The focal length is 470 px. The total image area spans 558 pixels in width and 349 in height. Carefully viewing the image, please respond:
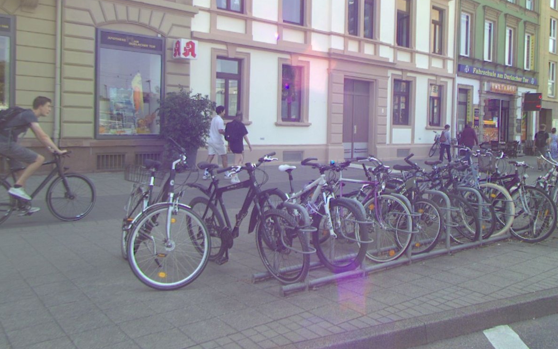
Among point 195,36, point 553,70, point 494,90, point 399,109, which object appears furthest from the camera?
point 553,70

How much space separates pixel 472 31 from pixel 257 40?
13870 mm

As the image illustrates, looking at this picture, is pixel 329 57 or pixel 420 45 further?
pixel 420 45

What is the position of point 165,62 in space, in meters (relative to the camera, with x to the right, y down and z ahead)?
(-3.16, -3.01, 13.04)

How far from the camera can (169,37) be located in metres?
13.0

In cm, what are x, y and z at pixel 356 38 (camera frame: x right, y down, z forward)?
(300, -503, 1768)

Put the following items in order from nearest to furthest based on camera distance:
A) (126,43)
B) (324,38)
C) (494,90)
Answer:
(126,43)
(324,38)
(494,90)

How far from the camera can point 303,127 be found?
54.3 feet

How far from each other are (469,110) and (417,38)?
5.62m

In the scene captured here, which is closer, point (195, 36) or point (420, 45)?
point (195, 36)

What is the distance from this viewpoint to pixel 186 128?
42.8 ft

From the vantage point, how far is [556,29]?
95.6 ft

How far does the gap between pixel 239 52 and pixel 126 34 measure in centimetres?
362

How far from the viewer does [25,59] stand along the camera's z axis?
11036mm

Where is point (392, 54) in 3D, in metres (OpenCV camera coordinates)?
(4.74, -4.80, 19.14)

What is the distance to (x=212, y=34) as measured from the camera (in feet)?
45.1

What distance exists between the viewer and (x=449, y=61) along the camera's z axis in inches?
857

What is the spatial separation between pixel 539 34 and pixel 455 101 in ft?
33.1

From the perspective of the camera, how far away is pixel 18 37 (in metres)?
10.9

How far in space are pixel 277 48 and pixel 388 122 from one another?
21.0ft

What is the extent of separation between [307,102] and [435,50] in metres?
8.02

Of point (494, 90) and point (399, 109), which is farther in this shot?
point (494, 90)

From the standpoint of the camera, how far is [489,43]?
2484 cm
